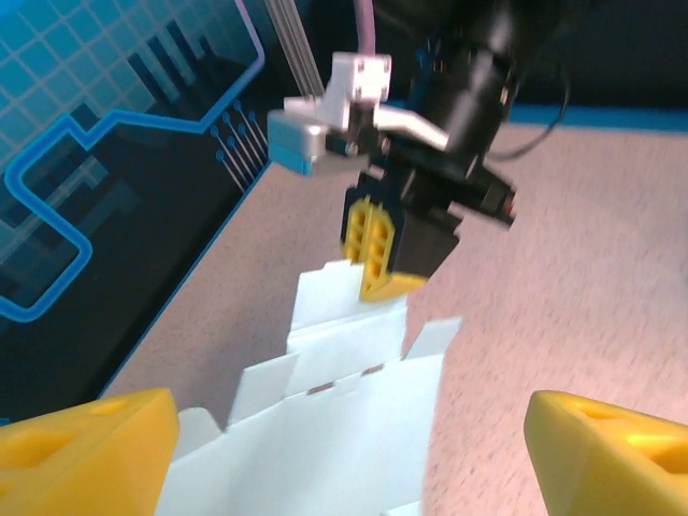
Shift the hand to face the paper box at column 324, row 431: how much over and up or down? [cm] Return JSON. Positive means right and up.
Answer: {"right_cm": -1.7, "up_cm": -15.6}
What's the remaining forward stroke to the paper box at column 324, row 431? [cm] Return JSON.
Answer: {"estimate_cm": 12.7}
